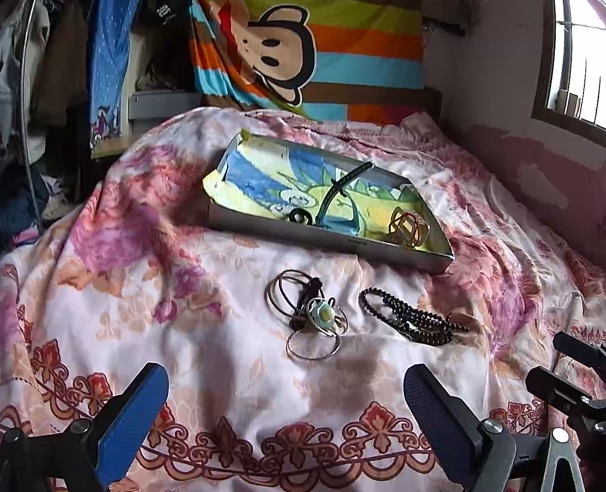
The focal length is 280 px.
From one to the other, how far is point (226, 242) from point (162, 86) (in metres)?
1.33

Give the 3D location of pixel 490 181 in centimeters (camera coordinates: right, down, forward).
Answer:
(83.5, -31.9, 104.9)

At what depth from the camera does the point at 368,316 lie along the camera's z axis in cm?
28.3

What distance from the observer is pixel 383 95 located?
1585 mm

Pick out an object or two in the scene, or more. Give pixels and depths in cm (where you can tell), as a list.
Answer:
- striped monkey-face cloth (303, 44): 137.9 cm
- barred window (585, 66)
- bed (216, 380): 16.7 cm
- teal headband (331, 196): 34.0 cm
- crowded clothes rail (14, 66)
- black beaded necklace (406, 317)

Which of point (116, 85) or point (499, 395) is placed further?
point (116, 85)

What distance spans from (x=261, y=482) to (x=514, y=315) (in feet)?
1.30

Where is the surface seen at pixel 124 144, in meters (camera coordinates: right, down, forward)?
(-0.704, -0.440, 0.928)

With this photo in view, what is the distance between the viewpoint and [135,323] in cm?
19.3

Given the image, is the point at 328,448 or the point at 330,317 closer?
the point at 328,448

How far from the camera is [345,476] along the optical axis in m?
0.11

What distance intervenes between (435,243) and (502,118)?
1.42 m

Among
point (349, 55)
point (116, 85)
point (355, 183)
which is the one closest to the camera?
point (355, 183)

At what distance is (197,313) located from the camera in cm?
20.5

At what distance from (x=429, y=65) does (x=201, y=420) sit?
2251 millimetres

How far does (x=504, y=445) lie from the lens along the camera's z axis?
0.158 feet

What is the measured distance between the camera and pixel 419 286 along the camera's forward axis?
1.186ft

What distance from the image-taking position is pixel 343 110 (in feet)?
5.32
